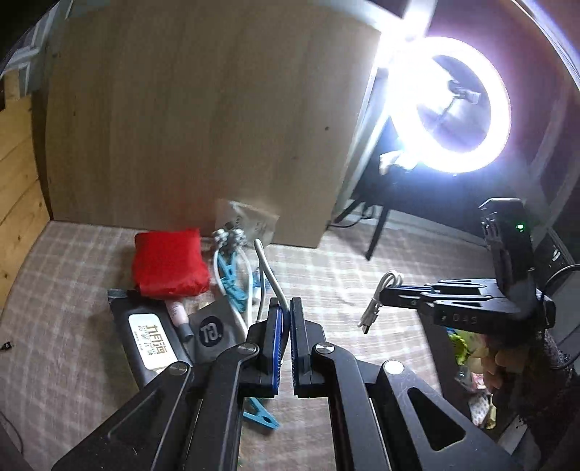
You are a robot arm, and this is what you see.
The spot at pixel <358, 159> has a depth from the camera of forty-one centimetres.
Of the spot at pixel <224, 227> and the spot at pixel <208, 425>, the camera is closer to the spot at pixel <208, 425>.
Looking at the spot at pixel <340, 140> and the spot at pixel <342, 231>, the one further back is the spot at pixel <342, 231>.
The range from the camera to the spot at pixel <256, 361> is seven centimetres.
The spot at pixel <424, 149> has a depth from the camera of thirty-one centimetres.
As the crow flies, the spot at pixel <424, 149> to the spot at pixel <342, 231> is twenty-five centimetres.
